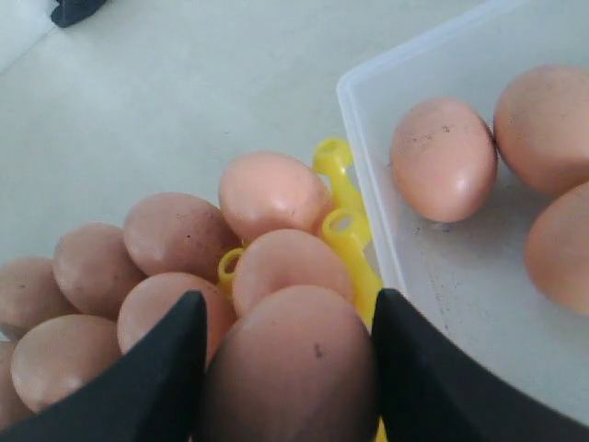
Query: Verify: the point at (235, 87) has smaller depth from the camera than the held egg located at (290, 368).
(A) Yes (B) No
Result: B
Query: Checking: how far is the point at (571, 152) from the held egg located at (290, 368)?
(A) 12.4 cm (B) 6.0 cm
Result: A
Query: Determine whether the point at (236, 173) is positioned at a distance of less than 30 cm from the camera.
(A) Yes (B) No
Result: A
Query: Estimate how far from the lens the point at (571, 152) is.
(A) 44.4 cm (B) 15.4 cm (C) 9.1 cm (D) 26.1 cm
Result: B
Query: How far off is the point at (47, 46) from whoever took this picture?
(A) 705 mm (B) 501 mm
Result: A
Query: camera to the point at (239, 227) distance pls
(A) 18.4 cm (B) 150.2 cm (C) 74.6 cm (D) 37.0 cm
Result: A
